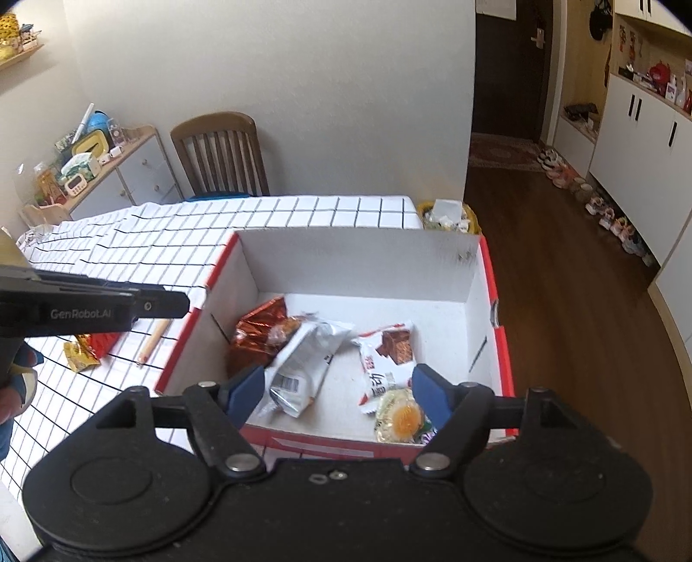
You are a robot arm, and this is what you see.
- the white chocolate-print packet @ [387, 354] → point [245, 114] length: 1131 millimetres
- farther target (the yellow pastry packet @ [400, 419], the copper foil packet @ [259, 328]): the copper foil packet
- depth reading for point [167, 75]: 912 millimetres
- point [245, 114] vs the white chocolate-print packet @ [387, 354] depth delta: 743 millimetres
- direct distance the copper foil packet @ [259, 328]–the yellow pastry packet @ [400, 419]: 167 millimetres
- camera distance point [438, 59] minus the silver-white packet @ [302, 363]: 508 millimetres
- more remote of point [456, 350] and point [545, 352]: point [545, 352]
